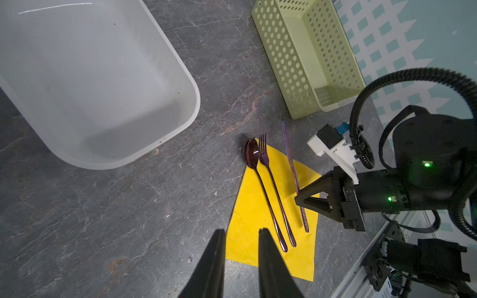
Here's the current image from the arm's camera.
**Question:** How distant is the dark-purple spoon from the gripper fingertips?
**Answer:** 0.215m.

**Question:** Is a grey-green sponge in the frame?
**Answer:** Nope.

